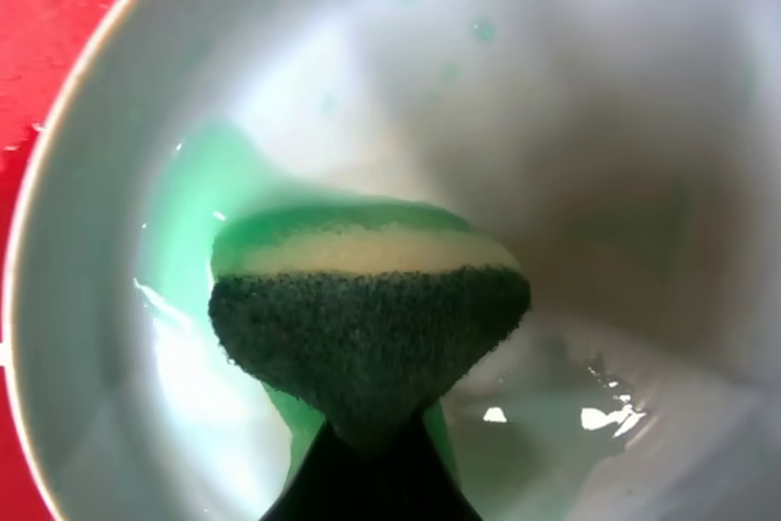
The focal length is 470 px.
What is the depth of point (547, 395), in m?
0.110
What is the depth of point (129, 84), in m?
0.074
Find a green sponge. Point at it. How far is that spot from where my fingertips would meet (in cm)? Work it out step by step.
Where the fingertips would meet: pixel (371, 428), depth ~ 9.5 cm
Green sponge: pixel (368, 295), depth ~ 7.8 cm
Forward = object depth - fingertip depth = 7.8 - 9.5 = -1.7 cm
Right of the fingertips ~ 0.0 cm
Down from the fingertips ~ -2.8 cm
Distance = sqrt(forward**2 + right**2 + down**2) = sqrt((-1.7)**2 + 0.0**2 + (-2.8)**2) = 3.3 cm
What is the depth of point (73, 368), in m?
0.087
